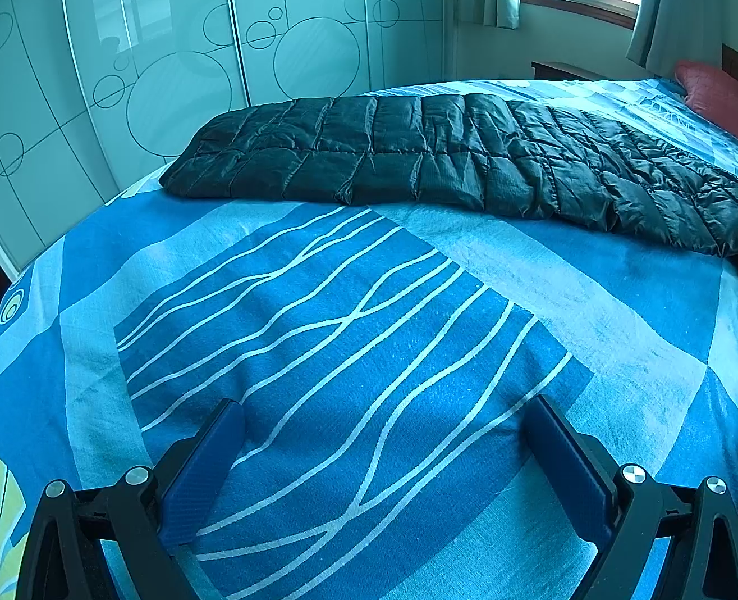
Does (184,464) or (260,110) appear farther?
(260,110)

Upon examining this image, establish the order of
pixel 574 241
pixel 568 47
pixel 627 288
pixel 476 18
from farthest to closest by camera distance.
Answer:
pixel 476 18, pixel 568 47, pixel 574 241, pixel 627 288

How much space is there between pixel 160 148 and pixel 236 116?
1.454 meters

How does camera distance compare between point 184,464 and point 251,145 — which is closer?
point 184,464

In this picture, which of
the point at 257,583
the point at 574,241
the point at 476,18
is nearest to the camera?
the point at 257,583

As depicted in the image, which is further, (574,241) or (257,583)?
(574,241)

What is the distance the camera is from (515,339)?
0.371ft

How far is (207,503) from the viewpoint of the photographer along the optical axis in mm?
75

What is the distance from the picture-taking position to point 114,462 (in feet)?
0.289

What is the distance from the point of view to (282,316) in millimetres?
126

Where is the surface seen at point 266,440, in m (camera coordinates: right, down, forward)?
(-0.032, 0.043, 0.097)

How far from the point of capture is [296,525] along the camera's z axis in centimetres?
7.9

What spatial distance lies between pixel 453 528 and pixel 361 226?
12.9cm

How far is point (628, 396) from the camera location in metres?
0.089

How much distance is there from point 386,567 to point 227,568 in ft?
0.147

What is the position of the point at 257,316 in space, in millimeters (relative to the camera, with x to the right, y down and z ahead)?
(-42, 6, 127)

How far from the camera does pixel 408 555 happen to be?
0.238ft

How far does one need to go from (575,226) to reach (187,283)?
0.631ft

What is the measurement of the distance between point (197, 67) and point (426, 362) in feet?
5.461

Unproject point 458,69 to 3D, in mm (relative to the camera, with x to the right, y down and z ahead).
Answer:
(574, -1522, 1857)

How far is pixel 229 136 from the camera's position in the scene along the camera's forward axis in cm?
22.0

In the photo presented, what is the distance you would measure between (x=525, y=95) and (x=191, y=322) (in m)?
0.418

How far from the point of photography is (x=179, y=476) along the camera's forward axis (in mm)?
66
